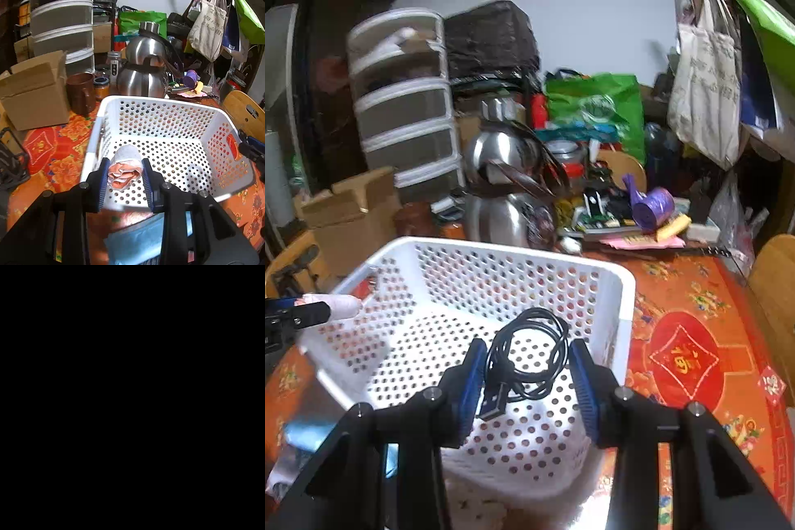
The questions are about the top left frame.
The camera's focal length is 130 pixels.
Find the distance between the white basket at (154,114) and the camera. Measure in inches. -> Looks like 11.2 inches.
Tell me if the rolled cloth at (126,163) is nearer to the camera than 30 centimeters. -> Yes.
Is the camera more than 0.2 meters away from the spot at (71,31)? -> Yes.
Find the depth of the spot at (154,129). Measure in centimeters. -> Roughly 31.4 centimeters.
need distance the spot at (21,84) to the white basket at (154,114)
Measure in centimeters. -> Close to 34.3 centimeters.
